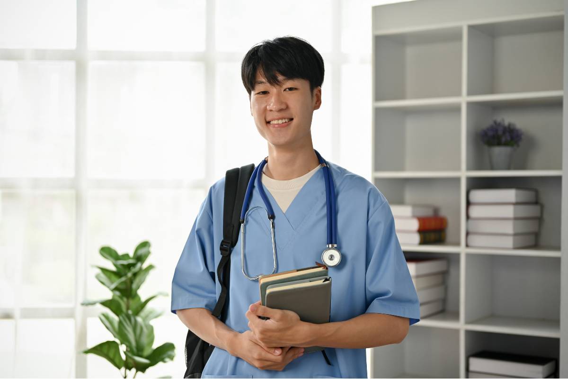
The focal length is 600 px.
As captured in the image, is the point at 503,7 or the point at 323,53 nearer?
the point at 503,7

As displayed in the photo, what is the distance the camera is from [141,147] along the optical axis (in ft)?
11.5

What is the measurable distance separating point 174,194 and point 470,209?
1.67 meters

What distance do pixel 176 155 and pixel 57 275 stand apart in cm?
98

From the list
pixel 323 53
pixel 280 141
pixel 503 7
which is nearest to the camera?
pixel 280 141

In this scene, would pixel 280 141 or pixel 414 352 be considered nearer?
pixel 280 141

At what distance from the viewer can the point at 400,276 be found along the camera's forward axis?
1.48m

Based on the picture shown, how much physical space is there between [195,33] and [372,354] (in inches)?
79.6

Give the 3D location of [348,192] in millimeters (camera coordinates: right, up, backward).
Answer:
(165, -8, -1540)

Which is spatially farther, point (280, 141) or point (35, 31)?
point (35, 31)

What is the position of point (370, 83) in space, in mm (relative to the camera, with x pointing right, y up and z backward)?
(467, 569, -3244)

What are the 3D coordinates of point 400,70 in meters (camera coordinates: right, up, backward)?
(0.60, 0.61, -3.12)

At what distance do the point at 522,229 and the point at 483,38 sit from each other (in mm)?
902

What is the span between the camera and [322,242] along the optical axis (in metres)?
1.49

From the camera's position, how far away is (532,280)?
285 cm

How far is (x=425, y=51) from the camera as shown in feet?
10.2

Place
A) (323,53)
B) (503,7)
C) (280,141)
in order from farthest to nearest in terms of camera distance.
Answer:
(323,53)
(503,7)
(280,141)

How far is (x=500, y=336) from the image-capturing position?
2.91m

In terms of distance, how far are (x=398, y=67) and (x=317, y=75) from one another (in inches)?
66.5

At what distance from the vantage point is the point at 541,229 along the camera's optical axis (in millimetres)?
2824

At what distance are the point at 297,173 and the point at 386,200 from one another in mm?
240

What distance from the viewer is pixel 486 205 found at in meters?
2.68

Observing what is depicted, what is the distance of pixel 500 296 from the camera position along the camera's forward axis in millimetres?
2916
